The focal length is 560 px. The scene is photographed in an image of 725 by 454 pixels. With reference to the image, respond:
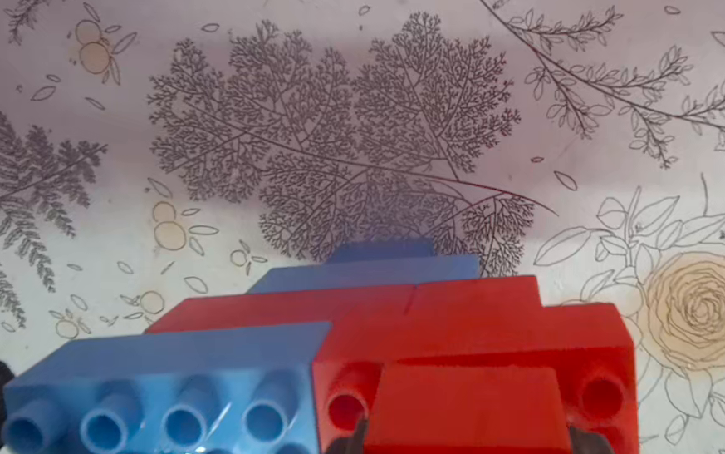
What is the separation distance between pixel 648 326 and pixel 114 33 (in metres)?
0.194

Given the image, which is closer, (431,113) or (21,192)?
(431,113)

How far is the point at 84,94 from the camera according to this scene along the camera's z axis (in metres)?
0.200

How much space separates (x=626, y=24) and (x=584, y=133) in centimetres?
3.3

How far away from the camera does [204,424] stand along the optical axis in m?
0.112

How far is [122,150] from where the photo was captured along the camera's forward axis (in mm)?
202

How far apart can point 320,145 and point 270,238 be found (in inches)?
1.35

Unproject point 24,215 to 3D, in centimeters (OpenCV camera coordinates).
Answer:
(-11.2, -0.5, 21.6)

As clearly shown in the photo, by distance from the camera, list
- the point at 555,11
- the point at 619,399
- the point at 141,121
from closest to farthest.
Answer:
the point at 619,399
the point at 555,11
the point at 141,121

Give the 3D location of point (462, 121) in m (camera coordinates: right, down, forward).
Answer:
(0.032, -0.031, 0.172)

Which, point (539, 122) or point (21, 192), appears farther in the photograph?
point (21, 192)

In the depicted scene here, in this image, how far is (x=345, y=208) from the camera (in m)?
0.188

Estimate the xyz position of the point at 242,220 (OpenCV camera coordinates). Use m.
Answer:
(-0.038, -0.003, 0.198)

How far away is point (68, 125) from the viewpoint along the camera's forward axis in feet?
0.669

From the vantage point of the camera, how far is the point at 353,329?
118 mm

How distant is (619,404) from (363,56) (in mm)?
120

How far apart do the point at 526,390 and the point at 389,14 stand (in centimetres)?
11.9

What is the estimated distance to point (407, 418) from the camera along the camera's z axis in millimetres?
86

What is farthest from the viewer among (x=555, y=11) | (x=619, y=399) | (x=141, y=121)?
(x=141, y=121)

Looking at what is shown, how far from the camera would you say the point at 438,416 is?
8.5 cm

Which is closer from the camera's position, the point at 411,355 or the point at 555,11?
the point at 411,355

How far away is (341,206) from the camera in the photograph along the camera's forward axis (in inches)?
7.41

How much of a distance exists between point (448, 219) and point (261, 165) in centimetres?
6.3
